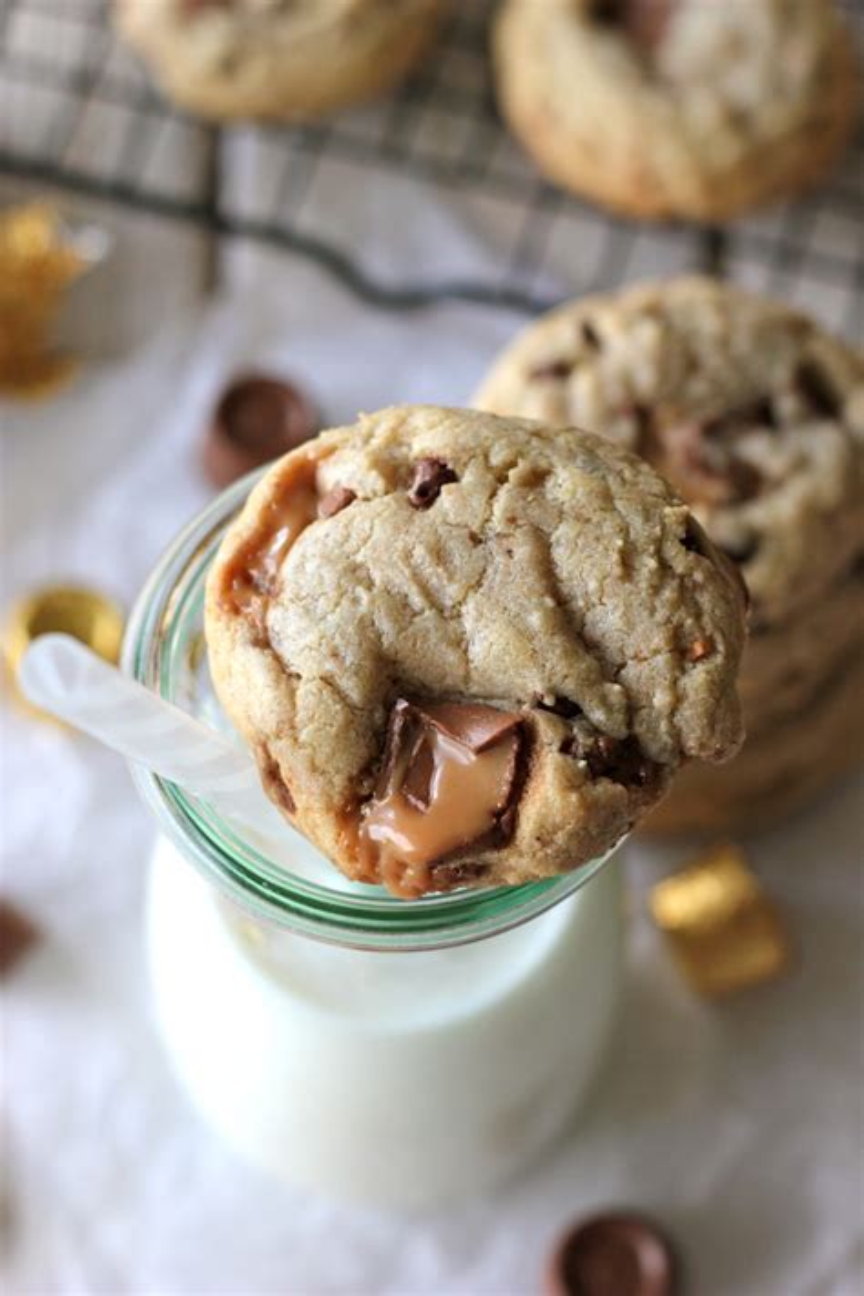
Input: The white plastic straw at (139, 724) and the jar rim at (243, 857): distance?
Output: approx. 2.9 cm
Input: Pixel (308, 1014) and the glass milk jar at (360, 974): distance?
Output: approx. 1.3 cm
Input: The gold foil candy wrapper at (720, 925) and the cookie leaning on jar at (469, 644): distance?
Output: approx. 19.2 cm
Input: Pixel (626, 195) and pixel (401, 143): distance?
Output: approx. 5.9 cm
Input: What's the distance from my viewpoint to the glass milk jar at (360, 974)?
Output: approx. 39.0 cm
